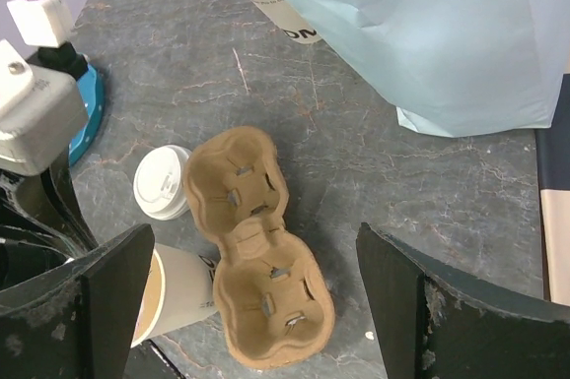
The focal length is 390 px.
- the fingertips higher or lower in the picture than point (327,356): higher
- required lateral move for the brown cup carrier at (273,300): right
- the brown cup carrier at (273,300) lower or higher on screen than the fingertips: lower
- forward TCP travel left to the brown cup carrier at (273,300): 3 inches
